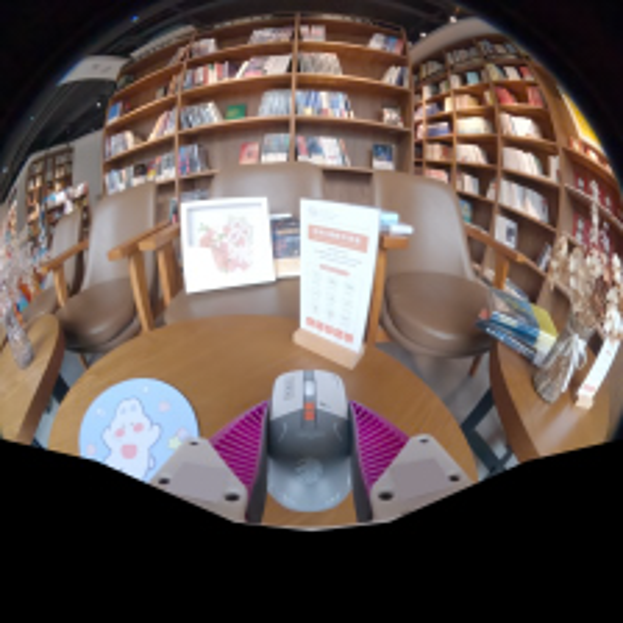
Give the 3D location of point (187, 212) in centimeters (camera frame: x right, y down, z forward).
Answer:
(-38.4, -30.3, 64.1)

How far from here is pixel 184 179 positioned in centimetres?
156.3

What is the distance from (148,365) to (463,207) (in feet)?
9.91

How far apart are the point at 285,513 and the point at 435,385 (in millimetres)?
1016

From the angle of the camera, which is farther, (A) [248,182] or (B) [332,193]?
(B) [332,193]

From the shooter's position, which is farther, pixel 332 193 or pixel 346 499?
pixel 332 193

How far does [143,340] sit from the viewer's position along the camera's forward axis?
36.2 centimetres

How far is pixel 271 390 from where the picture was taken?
0.30 metres

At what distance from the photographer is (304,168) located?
0.82 m

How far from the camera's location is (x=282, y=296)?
69.3 cm

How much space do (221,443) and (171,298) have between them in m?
0.76

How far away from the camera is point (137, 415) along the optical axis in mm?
233

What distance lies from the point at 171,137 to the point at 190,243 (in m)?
1.44

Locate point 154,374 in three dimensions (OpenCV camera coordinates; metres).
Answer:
(-0.237, 0.096, 0.301)

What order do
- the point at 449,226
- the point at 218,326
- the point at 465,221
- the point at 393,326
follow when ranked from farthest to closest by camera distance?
the point at 465,221 > the point at 449,226 > the point at 393,326 > the point at 218,326

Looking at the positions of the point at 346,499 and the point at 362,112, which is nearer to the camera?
the point at 346,499

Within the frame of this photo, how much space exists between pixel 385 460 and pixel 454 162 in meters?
3.08

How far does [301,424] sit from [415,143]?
4.28 m

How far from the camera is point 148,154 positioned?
140.7 centimetres

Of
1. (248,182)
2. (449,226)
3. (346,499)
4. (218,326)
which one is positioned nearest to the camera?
(346,499)

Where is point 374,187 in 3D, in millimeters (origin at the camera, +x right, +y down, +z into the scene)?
(245, -482, 848)

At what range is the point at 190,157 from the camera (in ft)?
4.53

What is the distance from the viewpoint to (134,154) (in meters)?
1.34
